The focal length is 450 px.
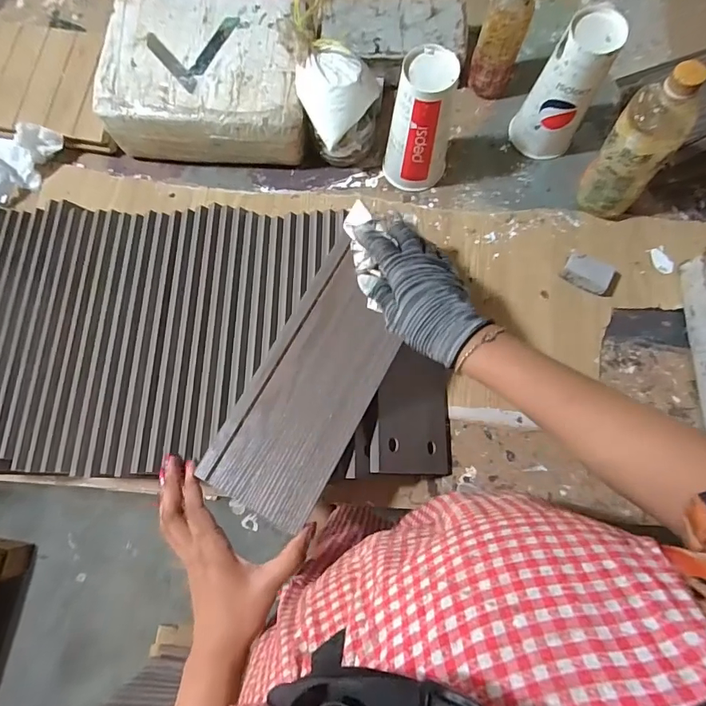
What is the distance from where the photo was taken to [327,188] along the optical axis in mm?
651

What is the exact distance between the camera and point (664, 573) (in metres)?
0.193

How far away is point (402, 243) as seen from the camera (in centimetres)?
45.7

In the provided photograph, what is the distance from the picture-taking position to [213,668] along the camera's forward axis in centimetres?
37.8

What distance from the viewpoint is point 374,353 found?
456 millimetres

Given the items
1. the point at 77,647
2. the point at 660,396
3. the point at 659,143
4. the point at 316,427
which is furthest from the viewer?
the point at 77,647

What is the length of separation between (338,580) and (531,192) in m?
0.580

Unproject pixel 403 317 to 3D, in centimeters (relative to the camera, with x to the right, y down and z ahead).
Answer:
(4.8, -3.3, 41.9)

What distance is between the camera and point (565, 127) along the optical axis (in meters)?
0.605

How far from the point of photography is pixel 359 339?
0.459 metres

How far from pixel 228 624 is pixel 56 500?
131.9 centimetres

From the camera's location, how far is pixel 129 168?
667 mm

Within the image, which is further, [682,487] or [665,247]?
[665,247]

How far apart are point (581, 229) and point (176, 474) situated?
1.983ft

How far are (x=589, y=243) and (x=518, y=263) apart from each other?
0.351 feet

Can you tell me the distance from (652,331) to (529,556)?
512 millimetres

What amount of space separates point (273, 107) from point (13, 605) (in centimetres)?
164.3

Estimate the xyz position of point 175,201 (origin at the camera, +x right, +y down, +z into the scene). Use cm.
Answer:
(-26.0, -22.1, 65.1)

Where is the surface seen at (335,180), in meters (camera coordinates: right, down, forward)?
(-0.026, -0.254, 0.656)

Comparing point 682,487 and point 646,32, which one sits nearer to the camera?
point 682,487

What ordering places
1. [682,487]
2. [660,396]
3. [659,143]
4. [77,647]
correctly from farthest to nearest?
[77,647] > [660,396] > [659,143] > [682,487]

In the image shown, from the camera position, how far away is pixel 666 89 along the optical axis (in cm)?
45.6
